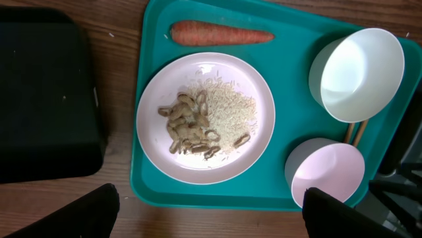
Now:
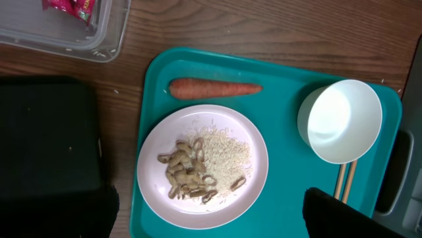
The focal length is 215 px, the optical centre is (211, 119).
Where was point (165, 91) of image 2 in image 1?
[165, 36]
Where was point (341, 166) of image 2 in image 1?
[349, 127]
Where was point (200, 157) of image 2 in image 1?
[203, 110]
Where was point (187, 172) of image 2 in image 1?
[189, 126]
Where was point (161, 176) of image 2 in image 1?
[162, 130]
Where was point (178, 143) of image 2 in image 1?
[180, 95]
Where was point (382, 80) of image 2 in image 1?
[407, 34]
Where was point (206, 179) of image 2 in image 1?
[209, 134]
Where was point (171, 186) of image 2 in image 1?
[172, 140]
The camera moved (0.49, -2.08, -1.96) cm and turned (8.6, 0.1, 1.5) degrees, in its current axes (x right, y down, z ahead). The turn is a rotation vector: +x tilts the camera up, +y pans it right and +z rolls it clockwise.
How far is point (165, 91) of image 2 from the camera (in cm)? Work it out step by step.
Match in image 1: (165, 36)
Lens distortion: small
Corrected for the turn = (165, 36) rotated by (-8.6, -0.1, -1.5) degrees = (165, 72)
Shift in y = 72 − 91 = -19 px
Pixels from centre = 72 − 119 = -47 px
Depth = (focal length × move down − pixels from centre × move ahead) ÷ shift = (215 × (-2.08) − (-47) × (-1.96)) ÷ (-19) = (-447.2 − 92.12) ÷ (-19) = -539.32 ÷ (-19) = 28.4 cm
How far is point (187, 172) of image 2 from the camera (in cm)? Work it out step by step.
Match in image 1: (189, 126)
Lens distortion: small
Corrected for the turn = (189, 126) rotated by (-8.6, -0.1, -1.5) degrees = (189, 159)
Shift in y = 159 − 172 = -13 px
Pixels from centre = 159 − 119 = 40 px
Depth = (focal length × move down − pixels from centre × move ahead) ÷ shift = (215 × (-2.08) − 40 × (-1.96)) ÷ (-13) = (-447.2 − (-78.4)) ÷ (-13) = -368.8 ÷ (-13) = 28.4 cm
